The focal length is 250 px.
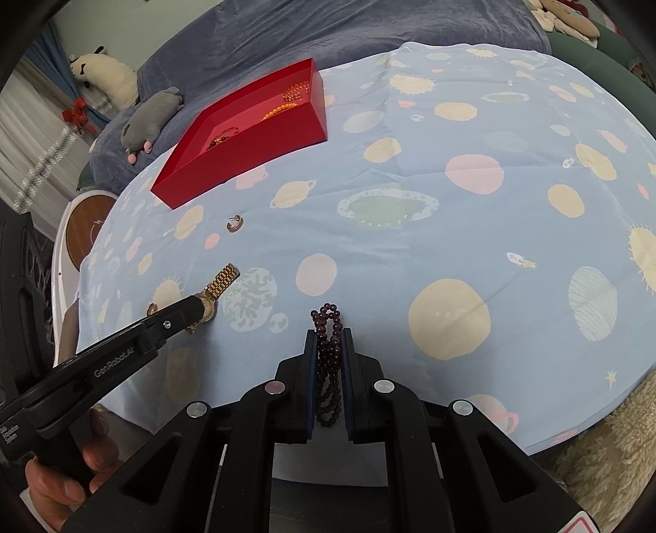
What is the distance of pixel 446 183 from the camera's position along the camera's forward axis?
0.542 feet

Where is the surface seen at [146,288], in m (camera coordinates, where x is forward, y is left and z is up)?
(0.249, 0.219, -0.015)

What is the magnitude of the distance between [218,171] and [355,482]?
0.320 metres

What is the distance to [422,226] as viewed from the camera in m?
0.158

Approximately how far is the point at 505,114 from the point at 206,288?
0.339m

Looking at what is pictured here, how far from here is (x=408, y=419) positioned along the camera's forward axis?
6.2 cm

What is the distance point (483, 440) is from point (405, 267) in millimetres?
111

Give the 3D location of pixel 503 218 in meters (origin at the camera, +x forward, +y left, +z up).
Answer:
(0.138, -0.116, 0.038)

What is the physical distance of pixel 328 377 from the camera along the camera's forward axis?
119 mm

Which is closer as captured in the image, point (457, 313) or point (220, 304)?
point (457, 313)

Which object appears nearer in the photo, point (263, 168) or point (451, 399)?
point (451, 399)

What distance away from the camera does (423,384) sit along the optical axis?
0.117 metres

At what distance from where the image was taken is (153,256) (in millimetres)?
274

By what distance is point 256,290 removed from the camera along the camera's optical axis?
0.184m

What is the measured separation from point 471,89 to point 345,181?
21.9 cm

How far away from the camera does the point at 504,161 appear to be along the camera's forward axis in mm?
155

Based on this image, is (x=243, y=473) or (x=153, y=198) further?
(x=153, y=198)
